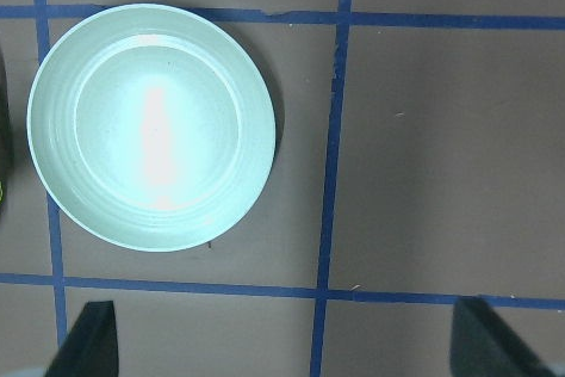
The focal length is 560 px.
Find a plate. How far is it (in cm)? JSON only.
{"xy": [153, 128], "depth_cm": 45.7}
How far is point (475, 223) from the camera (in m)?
0.47
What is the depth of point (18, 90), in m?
0.46
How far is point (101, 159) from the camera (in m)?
0.47
